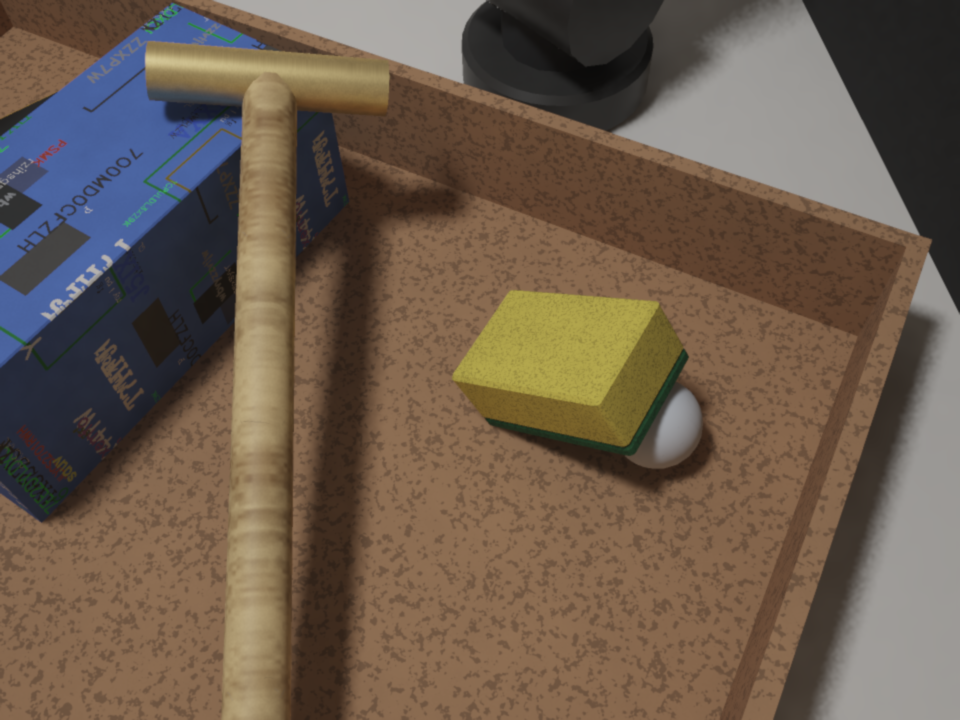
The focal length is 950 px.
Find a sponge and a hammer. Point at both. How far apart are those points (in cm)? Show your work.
Sponge: pixel (574, 368), depth: about 40.8 cm
Hammer: pixel (263, 332), depth: about 39.3 cm
Difference in the image plane: about 13.1 cm
Depth difference = 40.8 - 39.3 = 1.5 cm
Total distance = sqrt(difference in the image plane^2 + depth difference^2) = sqrt(13.1^2 + 1.5^2) = 13.2 cm
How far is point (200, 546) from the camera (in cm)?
44.0
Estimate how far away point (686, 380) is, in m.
0.48
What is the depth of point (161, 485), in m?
0.46
